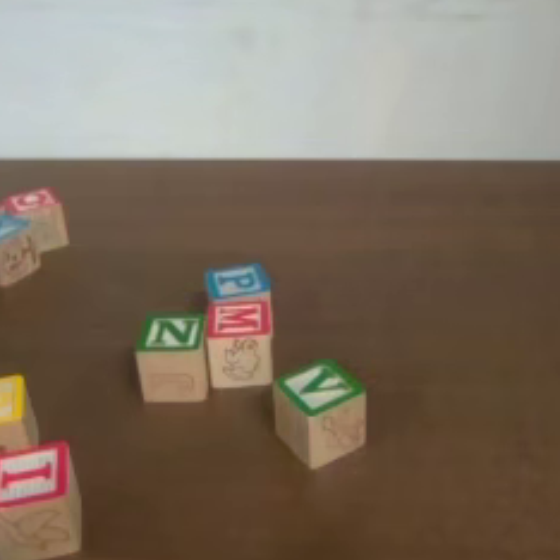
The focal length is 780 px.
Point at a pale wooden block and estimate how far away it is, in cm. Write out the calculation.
Pixel: (32, 501)
Edges: (20, 454), (40, 557)
Size in pixels = sqrt((40 - 20)**2 + (557 - 454)**2) = 105 px
True size ~ 3.9 cm
Depth = focal length * true size / size in pixels = 780 * 3.9 / 105 = 29.0 cm
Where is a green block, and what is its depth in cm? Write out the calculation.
Pixel: (175, 329)
Edges: (142, 332), (204, 332)
Size in pixels = 204 - 142 = 62 px
True size ~ 3.0 cm
Depth = focal length * true size / size in pixels = 780 * 3.0 / 62 = 37.7 cm
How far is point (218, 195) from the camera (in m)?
0.579
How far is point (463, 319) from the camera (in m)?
0.436
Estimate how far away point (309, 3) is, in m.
0.576
